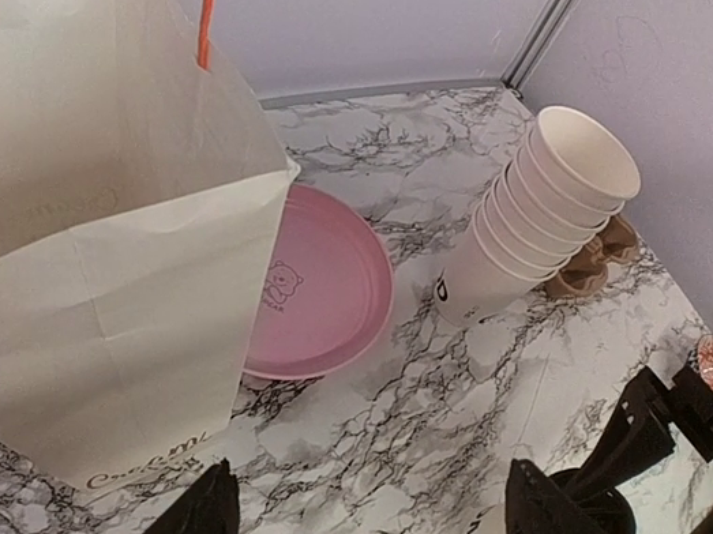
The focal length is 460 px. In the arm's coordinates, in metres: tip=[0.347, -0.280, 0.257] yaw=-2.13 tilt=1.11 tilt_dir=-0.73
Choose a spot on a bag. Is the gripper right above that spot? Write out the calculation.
Bag: at (87, 352)
Going straight down, the gripper lands at: (261, 527)
Gap right in the image ≈ -0.076 m
Gap up in the image ≈ 0.031 m
Image right, in the arm's axes = (cos(yaw), sin(yaw)) = (cos(-2.13), sin(-2.13)) = (-0.531, -0.848)
Image up, in the arm's axes = (-sin(yaw), cos(yaw)) = (0.848, -0.531)
Move = gap right * image right + gap up * image up = -0.076 * (-0.531, -0.848) + 0.031 * (0.848, -0.531) = (0.067, 0.048) m
Goal = tip + move = (0.347, -0.280) + (0.067, 0.048) = (0.414, -0.232) m
Distance to move = sqrt(0.067^2 + 0.048^2) = 0.082 m
Lined up (within 0.02 m)? 0.082 >= 0.02, so no
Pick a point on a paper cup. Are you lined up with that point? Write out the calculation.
Paper cup: at (581, 157)
Going straight down, the gripper lands at: (261, 527)
Gap right in the image ≈ 0.188 m
Gap up in the image ≈ 0.232 m
Image right, in the arm's axes = (cos(yaw), sin(yaw)) = (cos(-2.13), sin(-2.13)) = (-0.531, -0.848)
Image up, in the arm's axes = (-sin(yaw), cos(yaw)) = (0.848, -0.531)
Move = gap right * image right + gap up * image up = 0.188 * (-0.531, -0.848) + 0.232 * (0.848, -0.531) = (0.097, -0.283) m
Goal = tip + move = (0.347, -0.280) + (0.097, -0.283) = (0.444, -0.563) m
Distance to move = sqrt(0.097^2 + (-0.283)^2) = 0.299 m
Lined up (within 0.02 m)? 0.299 >= 0.02, so no
